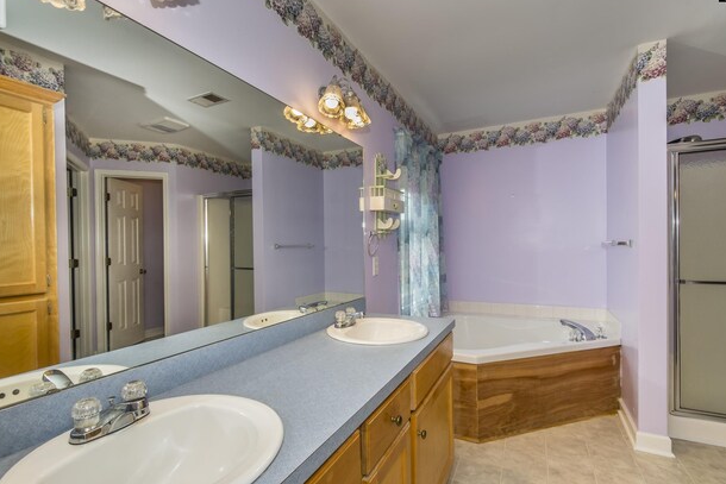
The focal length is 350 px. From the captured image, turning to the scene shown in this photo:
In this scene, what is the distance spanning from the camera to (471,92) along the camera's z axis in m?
2.69

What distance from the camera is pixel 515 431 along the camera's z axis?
7.53 ft

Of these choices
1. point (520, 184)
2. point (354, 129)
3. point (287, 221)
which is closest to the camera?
point (287, 221)

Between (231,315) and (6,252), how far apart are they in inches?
26.1

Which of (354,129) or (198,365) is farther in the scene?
(354,129)

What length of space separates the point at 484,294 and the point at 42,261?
3370mm

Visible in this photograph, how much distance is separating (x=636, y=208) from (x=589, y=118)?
1344mm

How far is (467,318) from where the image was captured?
3.29 metres

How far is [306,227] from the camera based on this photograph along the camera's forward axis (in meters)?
1.71

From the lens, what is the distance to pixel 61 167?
0.79 m

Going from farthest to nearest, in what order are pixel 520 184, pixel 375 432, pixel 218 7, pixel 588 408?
1. pixel 520 184
2. pixel 588 408
3. pixel 218 7
4. pixel 375 432

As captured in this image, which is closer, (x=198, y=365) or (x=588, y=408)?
(x=198, y=365)

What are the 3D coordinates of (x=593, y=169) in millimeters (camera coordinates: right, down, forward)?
(2018, -636, 3109)

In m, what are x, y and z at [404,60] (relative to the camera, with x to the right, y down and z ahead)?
(0.26, -1.14, 2.22)

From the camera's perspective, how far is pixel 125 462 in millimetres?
702

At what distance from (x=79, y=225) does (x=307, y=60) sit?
1.28 meters

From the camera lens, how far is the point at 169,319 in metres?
1.07

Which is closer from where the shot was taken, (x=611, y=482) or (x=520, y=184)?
(x=611, y=482)

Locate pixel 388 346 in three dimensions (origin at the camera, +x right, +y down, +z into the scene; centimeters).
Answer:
(10, 40, 135)

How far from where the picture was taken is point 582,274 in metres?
3.15

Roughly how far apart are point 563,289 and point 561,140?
4.43 feet

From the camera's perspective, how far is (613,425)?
2.39 meters

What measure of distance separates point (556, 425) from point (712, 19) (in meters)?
2.52
